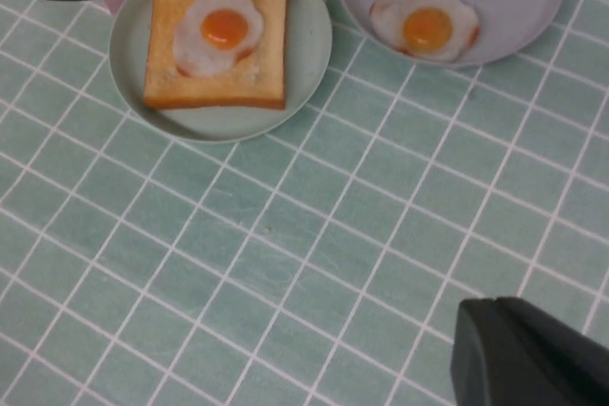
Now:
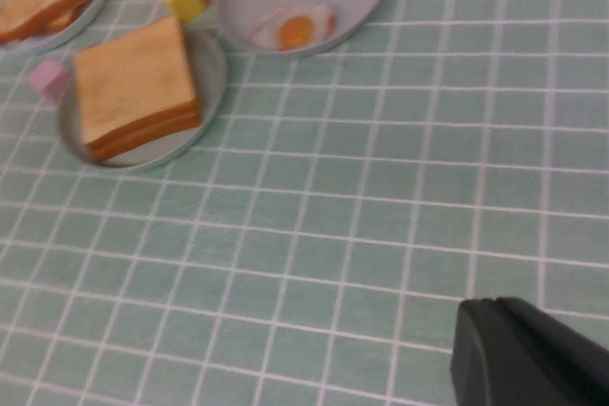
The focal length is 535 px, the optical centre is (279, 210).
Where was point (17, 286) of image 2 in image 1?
[28, 229]
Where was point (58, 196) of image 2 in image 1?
[95, 132]
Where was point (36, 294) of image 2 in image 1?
[49, 247]
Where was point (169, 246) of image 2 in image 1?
[213, 250]
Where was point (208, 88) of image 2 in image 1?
[304, 60]
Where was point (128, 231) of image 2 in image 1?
[169, 211]
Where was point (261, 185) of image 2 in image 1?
[334, 215]
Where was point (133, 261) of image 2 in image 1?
[168, 251]
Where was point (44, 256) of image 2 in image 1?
[65, 204]
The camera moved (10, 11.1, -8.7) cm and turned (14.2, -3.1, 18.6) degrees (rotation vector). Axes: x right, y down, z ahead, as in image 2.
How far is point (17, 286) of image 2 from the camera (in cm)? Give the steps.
In image 1: (28, 229)
Lens distortion: small
Without the rotation = (28, 229) rotated by (-14.2, 3.1, -18.6) degrees = (90, 440)
Disparity in y = 440 - 286 = 154 px
Pixels from centre = 440 - 210 = 230 px
Depth = (focal length · move down - pixels from centre · move ahead) / disparity = (535 · 11.1 - 230 · (-8.7)) / 154 = (5938.5 - (-2001)) / 154 = 7939.5 / 154 = 51.6 cm
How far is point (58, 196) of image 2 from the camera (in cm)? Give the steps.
In image 1: (95, 132)
Lens distortion: small
Without the rotation = (95, 132) rotated by (-14.2, 3.1, -18.6) degrees = (131, 321)
Disparity in y = 321 - 196 = 125 px
Pixels from centre = 321 - 210 = 111 px
Depth = (focal length · move down - pixels from centre · move ahead) / disparity = (535 · 11.1 - 111 · (-8.7)) / 125 = (5938.5 - (-965.7)) / 125 = 6904.2 / 125 = 55.2 cm
